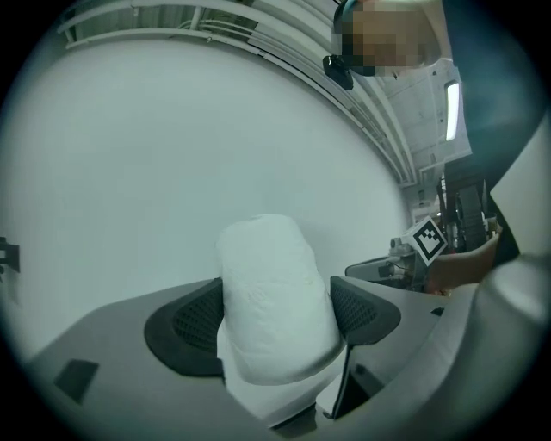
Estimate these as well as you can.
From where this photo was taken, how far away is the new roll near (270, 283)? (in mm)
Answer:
77 mm
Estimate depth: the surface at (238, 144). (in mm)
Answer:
422 mm
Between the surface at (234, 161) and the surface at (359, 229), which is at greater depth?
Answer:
the surface at (359, 229)
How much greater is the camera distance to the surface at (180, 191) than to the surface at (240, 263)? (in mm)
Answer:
220 mm
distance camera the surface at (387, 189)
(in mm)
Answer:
1429 mm
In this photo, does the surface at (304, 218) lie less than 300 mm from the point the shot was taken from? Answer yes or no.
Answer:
no
